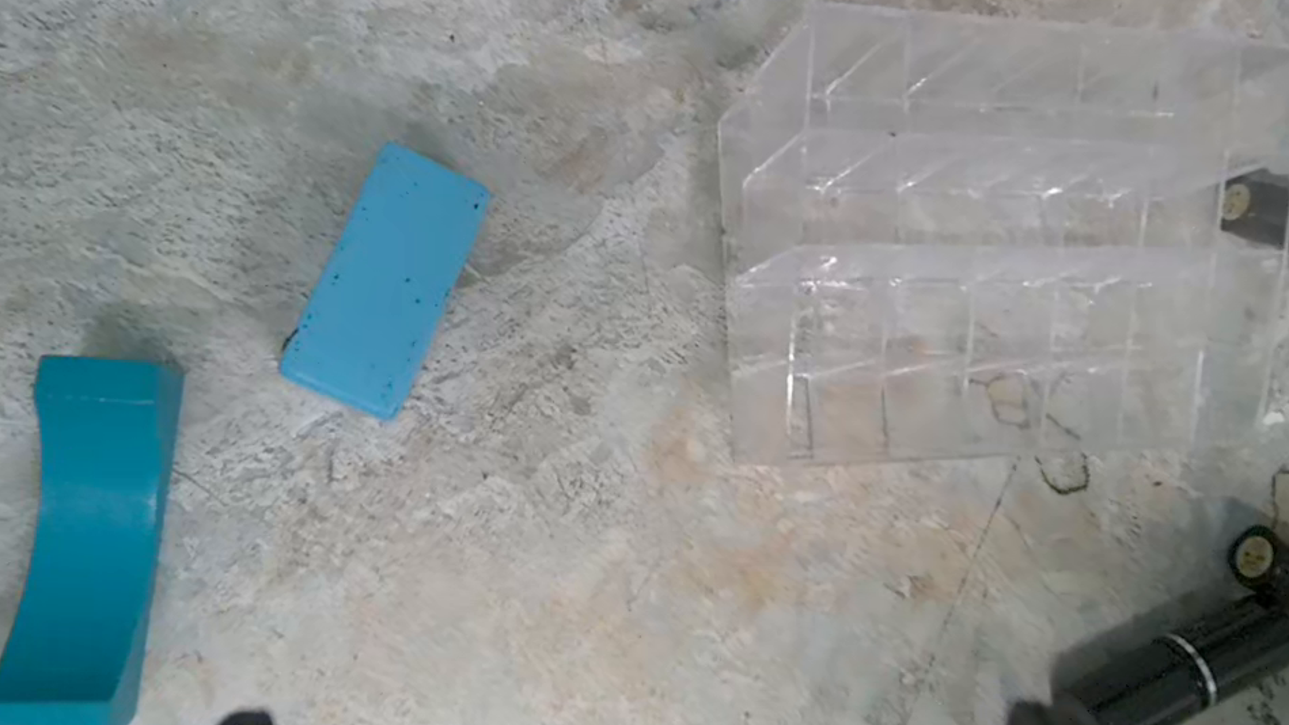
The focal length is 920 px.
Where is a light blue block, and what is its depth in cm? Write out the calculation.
Position in the image: (355, 348)
Opposite edges: (333, 398), (443, 167)
Size in the image = √((443 − 333)² + (398 − 167)²) = 256 px
Actual size ≈ 5.6 cm
Distance = focal length × actual size ÷ size in the image = 920 × 5.6 ÷ 256 = 20.1 cm
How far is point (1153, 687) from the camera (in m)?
0.258
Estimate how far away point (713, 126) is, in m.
0.273
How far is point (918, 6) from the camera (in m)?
0.300
